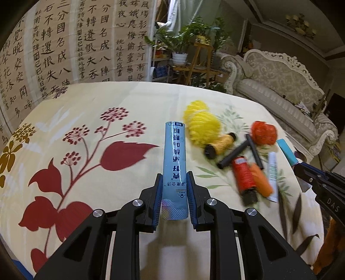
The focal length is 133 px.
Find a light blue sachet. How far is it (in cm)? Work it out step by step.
Location: (174, 159)
Opposite edges: (163, 171), (186, 170)
Apparent size = sqrt((186 - 163)^2 + (171 - 170)^2) = 23 px
Physical size ≈ 2.0 cm
Depth = focal length * physical size / apparent size = 133 * 2.0 / 23 = 11.6 cm
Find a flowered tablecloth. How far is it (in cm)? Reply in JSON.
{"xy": [86, 155], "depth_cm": 16.4}
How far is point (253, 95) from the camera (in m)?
1.32
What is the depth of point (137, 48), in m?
0.82
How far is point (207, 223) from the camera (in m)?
0.06
